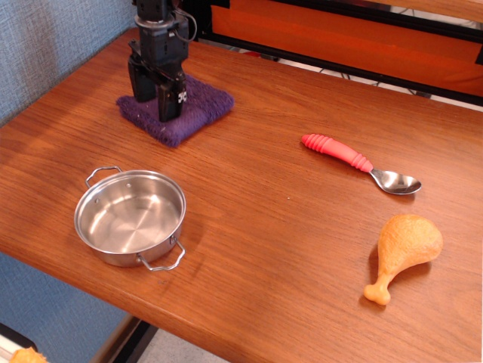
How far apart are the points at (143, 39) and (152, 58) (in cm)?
2.2
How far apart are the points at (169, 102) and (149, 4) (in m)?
0.100
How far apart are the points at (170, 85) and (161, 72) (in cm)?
3.7
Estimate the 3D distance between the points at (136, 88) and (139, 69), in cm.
2.2
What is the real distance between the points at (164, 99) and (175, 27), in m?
0.076
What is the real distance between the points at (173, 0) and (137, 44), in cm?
8.8
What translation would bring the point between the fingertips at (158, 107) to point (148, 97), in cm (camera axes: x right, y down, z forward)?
-1.5, -1.5, 1.5
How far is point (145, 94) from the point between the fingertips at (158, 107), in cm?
2.7
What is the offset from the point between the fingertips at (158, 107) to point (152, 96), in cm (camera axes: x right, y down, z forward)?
-1.1, -1.7, 1.8
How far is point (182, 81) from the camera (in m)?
0.488
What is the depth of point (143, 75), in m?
0.541
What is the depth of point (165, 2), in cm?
46.5
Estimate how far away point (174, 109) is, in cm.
52.5
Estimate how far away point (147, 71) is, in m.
0.524
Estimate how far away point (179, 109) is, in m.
0.528
